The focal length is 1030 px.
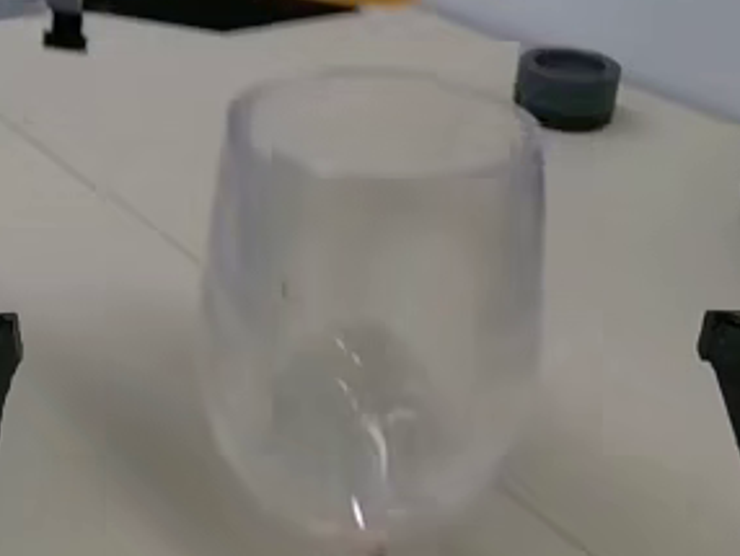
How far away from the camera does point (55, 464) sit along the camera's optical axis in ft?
1.135

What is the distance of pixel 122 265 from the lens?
1.527 feet

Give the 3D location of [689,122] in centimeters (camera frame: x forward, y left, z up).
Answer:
(67.7, -20.4, 10.0)

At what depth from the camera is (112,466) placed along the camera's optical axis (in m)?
0.348

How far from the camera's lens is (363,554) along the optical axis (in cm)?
25.3

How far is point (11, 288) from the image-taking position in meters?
0.440

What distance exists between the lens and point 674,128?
66.6cm

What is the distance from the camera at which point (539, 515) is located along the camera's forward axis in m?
0.350

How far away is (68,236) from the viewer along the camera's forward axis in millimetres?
483

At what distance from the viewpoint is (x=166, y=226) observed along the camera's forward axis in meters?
0.499
